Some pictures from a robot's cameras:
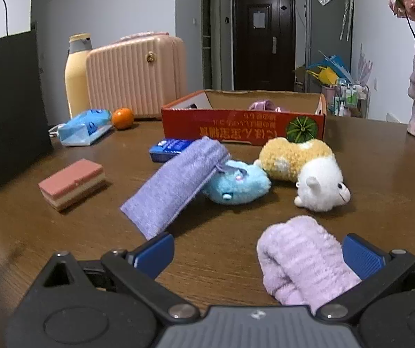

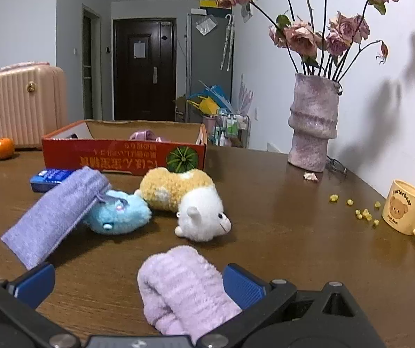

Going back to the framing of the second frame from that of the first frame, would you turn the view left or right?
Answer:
Right
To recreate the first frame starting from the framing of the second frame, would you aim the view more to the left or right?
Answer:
Left
